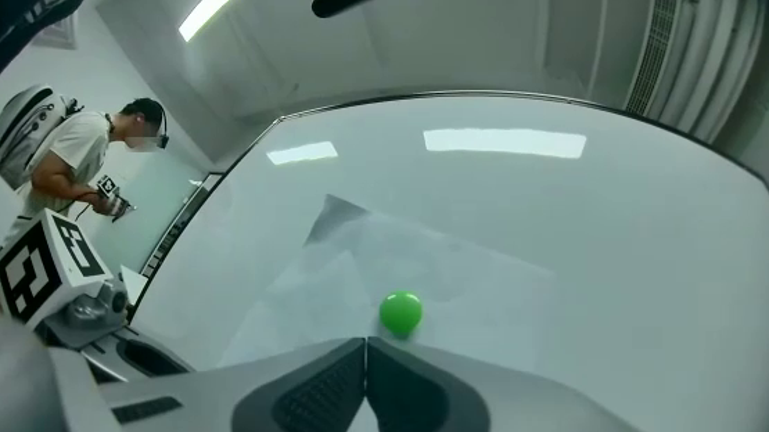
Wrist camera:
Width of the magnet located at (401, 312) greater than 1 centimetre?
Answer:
yes
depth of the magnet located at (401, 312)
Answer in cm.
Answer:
13.9 centimetres
